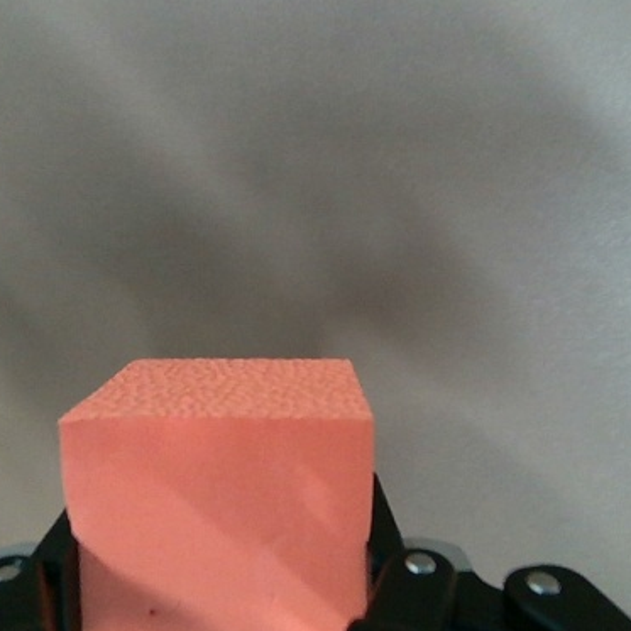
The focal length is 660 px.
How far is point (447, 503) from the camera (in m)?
0.230
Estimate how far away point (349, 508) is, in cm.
11.9
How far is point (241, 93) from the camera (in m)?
0.234
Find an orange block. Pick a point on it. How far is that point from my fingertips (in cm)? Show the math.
Where the fingertips would meet: at (232, 498), depth ≈ 16.4 cm
Orange block: at (217, 481), depth ≈ 11.9 cm
Forward = object depth − fingertip depth = 11.9 − 16.4 = -4.5 cm
Right of the fingertips ≈ 0.0 cm
Down from the fingertips ≈ -1.9 cm
Distance = √(forward² + right² + down²) = √((-4.5)² + 0.0² + (-1.9)²) = 4.9 cm
